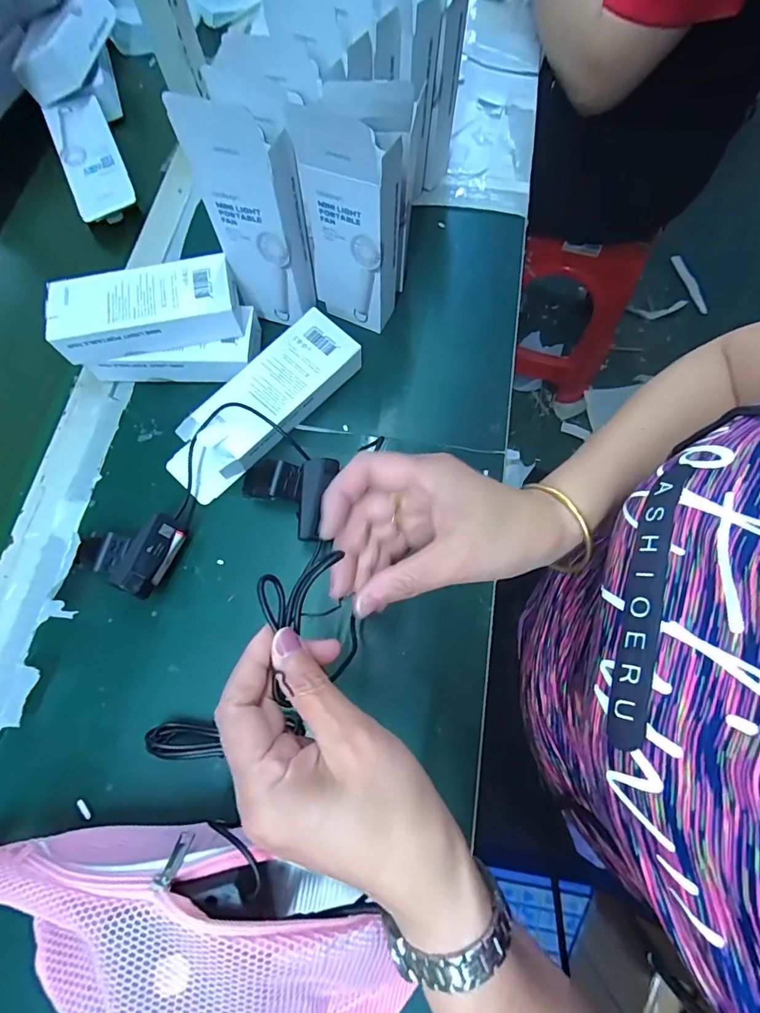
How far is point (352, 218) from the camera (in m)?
0.37
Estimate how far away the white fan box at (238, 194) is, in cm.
38.7
